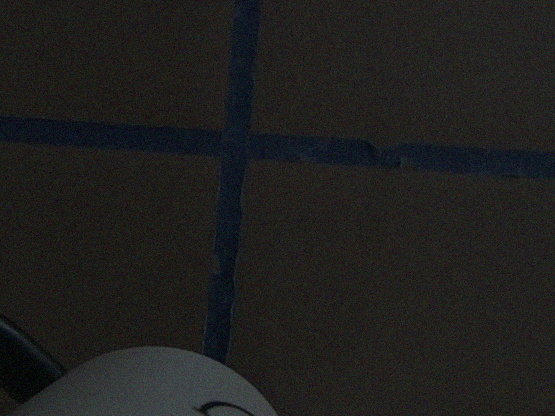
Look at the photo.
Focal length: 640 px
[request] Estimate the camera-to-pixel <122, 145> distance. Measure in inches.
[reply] The depth is 9.2 inches.
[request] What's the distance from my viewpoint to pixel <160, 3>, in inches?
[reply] About 9.5 inches.
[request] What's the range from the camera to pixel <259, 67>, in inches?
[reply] 9.3 inches.
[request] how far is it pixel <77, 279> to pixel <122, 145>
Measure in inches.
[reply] Approximately 2.0 inches.
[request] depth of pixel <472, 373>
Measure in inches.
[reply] The camera is 8.6 inches from pixel <472, 373>.
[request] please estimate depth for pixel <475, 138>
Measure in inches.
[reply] That's 9.0 inches.
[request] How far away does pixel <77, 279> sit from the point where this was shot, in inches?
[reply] Its depth is about 8.9 inches.
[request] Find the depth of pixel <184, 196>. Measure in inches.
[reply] I'd estimate 9.1 inches.
